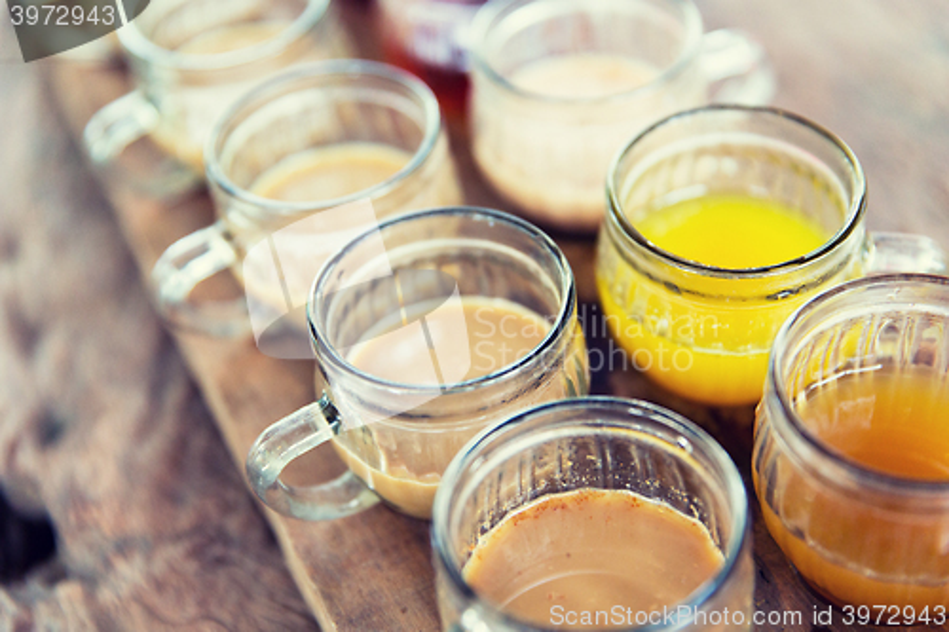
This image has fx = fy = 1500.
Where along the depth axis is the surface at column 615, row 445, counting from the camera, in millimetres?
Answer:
348
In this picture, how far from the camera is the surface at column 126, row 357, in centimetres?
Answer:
49.5
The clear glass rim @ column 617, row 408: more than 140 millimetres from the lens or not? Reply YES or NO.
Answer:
YES
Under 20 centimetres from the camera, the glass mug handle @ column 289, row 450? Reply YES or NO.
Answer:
NO
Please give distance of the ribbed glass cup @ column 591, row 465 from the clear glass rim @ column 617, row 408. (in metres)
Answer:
0.026
